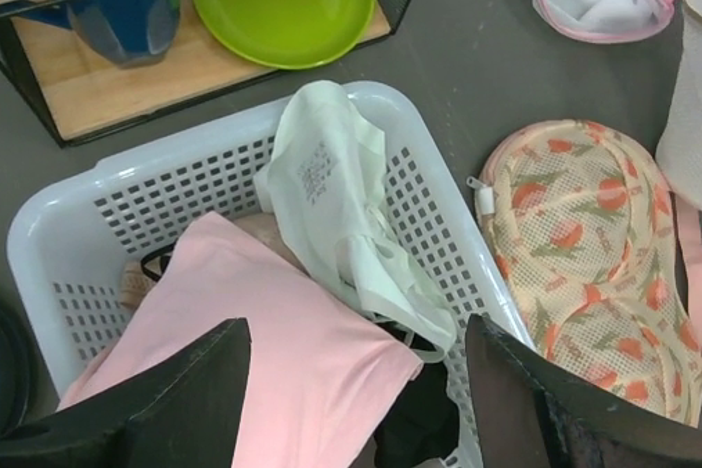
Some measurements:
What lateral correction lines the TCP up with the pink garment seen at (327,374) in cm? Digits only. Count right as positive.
-1.4
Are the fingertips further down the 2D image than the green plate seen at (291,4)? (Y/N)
Y.
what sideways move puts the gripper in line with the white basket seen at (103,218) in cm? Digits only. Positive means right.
-16.0
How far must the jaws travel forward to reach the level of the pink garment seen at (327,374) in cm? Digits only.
5.6
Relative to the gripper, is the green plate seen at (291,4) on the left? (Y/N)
Y.
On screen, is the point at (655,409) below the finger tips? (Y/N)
Y.
